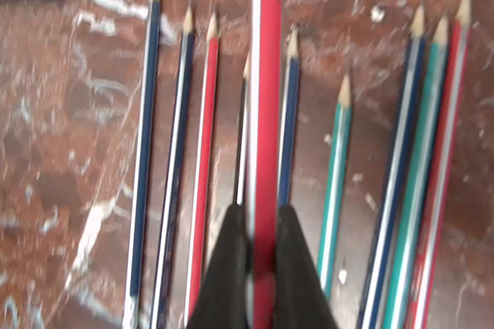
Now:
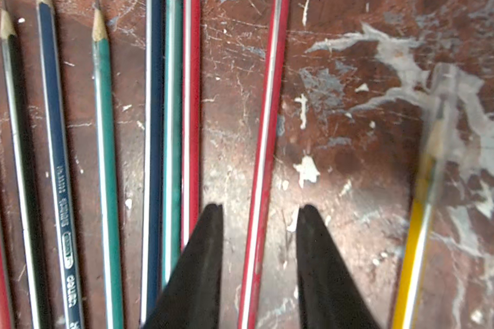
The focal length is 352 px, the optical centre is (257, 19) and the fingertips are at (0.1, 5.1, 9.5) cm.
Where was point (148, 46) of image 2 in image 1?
[400, 125]
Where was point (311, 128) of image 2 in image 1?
out of view
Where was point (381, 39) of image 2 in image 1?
out of view
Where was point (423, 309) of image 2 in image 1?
out of view
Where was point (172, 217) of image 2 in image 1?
[400, 310]
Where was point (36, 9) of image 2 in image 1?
[286, 60]
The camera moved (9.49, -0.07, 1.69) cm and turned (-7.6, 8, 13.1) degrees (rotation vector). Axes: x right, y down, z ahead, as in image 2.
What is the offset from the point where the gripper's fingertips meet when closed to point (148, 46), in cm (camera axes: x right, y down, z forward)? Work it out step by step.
In image 1: (400, 125)
Lens distortion: small
Corrected for the turn = (400, 125) rotated by (7.6, -8, -13.1) degrees = (357, 45)
Parallax in x = 357 - 148 = 209 px
Pixels from centre = 357 - 257 = 100 px
Depth = (focal length * move right - pixels from centre * move ahead) / parallax = (352 * 9.49 - 100 * 1.69) / 209 = (3340.48 - 169) / 209 = 3171.48 / 209 = 15.2 cm
Right of the camera = (x - centre x) * depth / focal length = (148 - 257) * 15.2 / 352 = -4.7 cm
Down from the camera = (y - centre y) * depth / focal length = (46 - 19) * 15.2 / 352 = 1.2 cm
Offset = (right, down, depth) - fingertips = (-4.7, 1.2, 15.2) - (0.1, 5.1, 9.5) = (-4.8, -3.9, 5.7) cm
Between the fingers? no
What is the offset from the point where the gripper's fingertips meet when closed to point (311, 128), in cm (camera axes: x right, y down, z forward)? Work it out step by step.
In image 1: out of view, so can't triangulate
Estimated depth: about 14.3 cm
Right of the camera: about 2.2 cm
Down from the camera: about 4.1 cm
Offset = (right, down, depth) - fingertips = (2.2, 4.1, 14.3) - (0.1, 5.1, 9.5) = (2.1, -1.0, 4.8) cm
Between the fingers? no
